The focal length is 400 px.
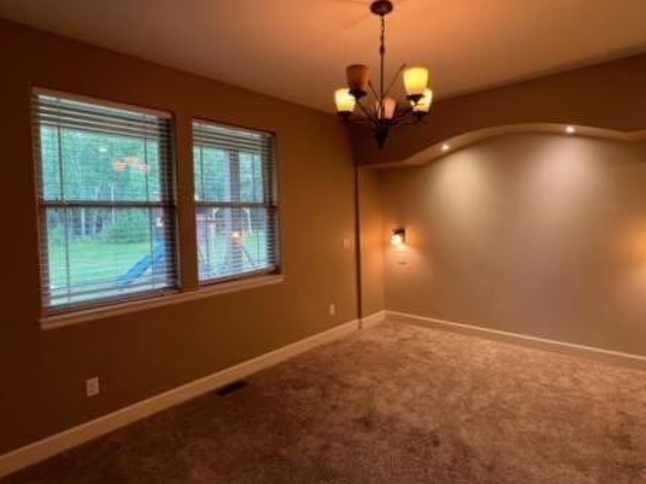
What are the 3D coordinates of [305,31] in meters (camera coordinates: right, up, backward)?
(-0.10, 1.34, -2.51)

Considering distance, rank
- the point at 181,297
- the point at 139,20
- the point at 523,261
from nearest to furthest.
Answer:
the point at 139,20
the point at 181,297
the point at 523,261

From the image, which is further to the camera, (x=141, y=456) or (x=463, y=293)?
(x=463, y=293)

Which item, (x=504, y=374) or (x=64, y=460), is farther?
(x=504, y=374)

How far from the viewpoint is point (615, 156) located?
3291 millimetres

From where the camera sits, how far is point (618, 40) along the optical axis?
2548 mm

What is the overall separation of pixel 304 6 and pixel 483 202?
2.81 metres

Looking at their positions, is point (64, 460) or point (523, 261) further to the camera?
point (523, 261)

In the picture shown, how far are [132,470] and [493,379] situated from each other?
8.81ft

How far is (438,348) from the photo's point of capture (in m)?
4.10

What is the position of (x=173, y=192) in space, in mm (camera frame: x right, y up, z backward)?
(-1150, 397, -3212)

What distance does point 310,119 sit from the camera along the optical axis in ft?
13.7

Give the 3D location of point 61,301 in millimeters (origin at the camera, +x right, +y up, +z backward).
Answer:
(-1675, -379, -2744)

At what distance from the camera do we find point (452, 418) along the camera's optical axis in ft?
9.10

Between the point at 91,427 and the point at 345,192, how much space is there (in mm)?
3123

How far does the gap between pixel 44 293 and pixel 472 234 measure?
12.3 feet

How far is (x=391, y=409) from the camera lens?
294 centimetres

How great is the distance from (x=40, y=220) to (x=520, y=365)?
390cm

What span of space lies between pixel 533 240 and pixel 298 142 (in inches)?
101

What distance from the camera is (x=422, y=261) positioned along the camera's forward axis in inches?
186

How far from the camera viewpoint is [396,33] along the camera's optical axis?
2503 millimetres

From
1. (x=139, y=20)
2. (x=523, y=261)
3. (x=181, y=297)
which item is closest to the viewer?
(x=139, y=20)

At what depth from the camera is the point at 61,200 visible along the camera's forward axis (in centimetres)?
270
